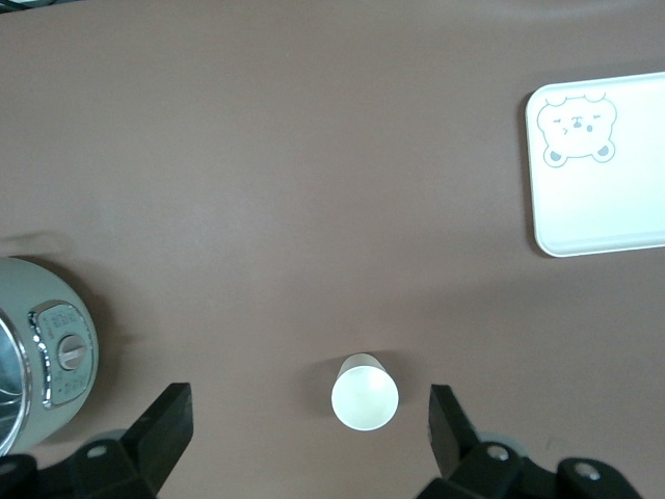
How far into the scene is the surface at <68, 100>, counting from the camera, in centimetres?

Approximately 53.0 cm.

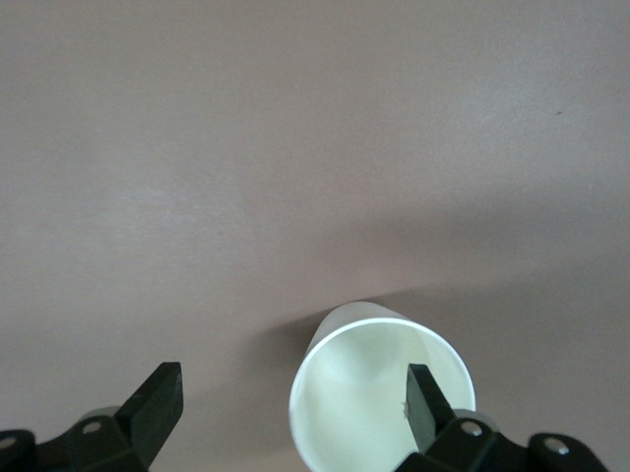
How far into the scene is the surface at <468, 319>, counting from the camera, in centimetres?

Approximately 24.0 cm.

